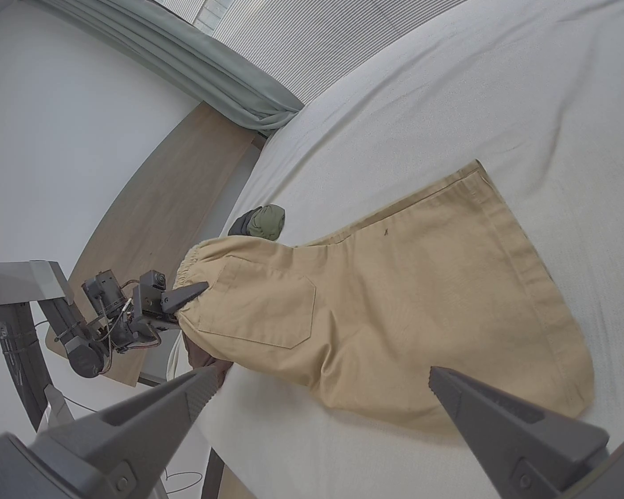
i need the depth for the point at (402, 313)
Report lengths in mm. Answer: 224 millimeters from the camera.
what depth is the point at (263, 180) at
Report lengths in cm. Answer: Estimated at 89.6 centimeters.
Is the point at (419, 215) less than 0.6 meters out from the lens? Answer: Yes
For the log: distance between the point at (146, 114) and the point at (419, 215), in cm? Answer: About 140.1 centimeters.
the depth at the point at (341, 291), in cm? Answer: Depth: 28.7 centimeters.
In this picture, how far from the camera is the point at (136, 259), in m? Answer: Roughly 0.802 meters from the viewpoint.
